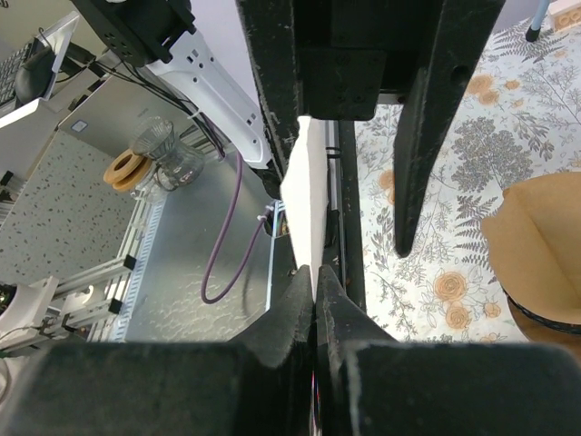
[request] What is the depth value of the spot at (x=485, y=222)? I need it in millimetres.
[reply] 255 mm
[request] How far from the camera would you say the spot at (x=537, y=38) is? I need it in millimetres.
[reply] 617 mm
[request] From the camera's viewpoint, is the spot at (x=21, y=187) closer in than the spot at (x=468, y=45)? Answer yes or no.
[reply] no
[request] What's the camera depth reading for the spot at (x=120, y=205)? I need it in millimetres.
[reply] 2498 mm
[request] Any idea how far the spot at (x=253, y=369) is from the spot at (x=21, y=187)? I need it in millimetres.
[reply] 2607 mm
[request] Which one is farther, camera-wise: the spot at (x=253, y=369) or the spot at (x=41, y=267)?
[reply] the spot at (x=41, y=267)
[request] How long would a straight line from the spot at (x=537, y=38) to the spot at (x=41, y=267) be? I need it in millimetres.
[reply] 2230 mm
